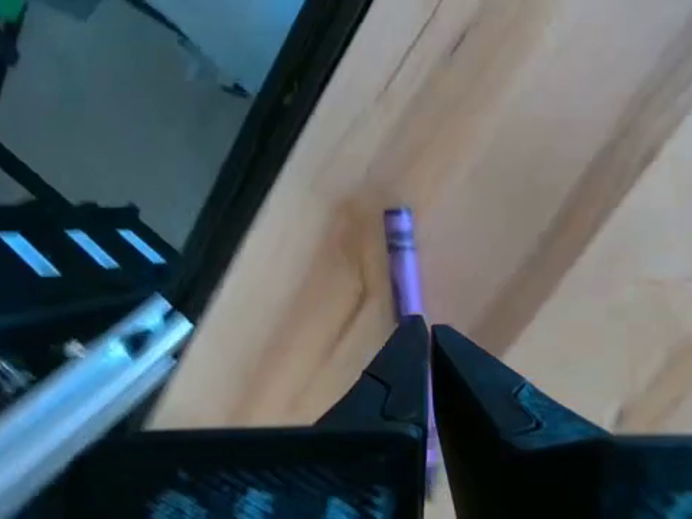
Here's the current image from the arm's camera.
[request] Please compare the surface at column 129, row 264 and the surface at column 65, row 55 and say which is nearer to the camera. Answer in a sentence.
[reply] The surface at column 129, row 264 is in front.
[request] how far away is the purple crayon from the camera in this shot
(in inches) Tell me briefly.
[reply] Estimated at 5.6 inches.
[request] Give me the depth of the surface at column 558, row 293. (in inches) Tell me briefly.
[reply] Looks like 5.0 inches.
